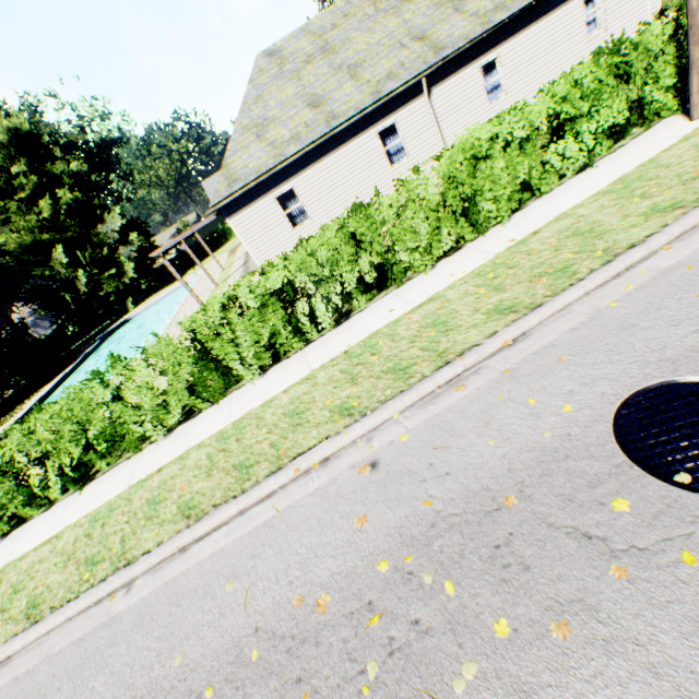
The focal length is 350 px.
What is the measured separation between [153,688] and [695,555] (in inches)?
181

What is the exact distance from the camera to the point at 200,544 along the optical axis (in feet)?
14.8

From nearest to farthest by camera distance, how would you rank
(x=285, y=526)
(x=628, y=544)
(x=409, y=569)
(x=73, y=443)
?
(x=628, y=544) < (x=409, y=569) < (x=285, y=526) < (x=73, y=443)

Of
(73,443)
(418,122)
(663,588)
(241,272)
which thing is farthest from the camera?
(241,272)

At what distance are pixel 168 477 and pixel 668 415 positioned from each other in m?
6.73

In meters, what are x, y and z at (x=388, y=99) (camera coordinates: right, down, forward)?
(1.52, -9.81, 13.74)

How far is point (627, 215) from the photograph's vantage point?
5.27 meters

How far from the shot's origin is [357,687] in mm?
2539

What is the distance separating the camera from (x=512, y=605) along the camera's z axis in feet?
8.08

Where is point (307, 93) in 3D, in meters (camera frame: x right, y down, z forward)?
(-1.78, -10.87, 14.84)

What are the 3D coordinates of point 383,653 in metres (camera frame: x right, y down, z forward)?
(0.26, 2.28, 2.62)

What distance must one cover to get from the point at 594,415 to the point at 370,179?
1438 cm

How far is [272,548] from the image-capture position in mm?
3891

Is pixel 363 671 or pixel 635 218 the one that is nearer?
pixel 363 671

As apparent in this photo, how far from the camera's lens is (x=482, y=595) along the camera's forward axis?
8.52 ft

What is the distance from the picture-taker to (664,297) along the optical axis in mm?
3898

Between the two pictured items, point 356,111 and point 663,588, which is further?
point 356,111

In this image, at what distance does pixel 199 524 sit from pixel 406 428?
304 centimetres

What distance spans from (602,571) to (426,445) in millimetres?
1842

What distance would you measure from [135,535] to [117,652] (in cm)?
155

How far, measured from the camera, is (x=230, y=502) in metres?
4.66

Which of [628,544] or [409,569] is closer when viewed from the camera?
[628,544]

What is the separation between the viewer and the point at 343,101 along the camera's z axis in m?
14.2
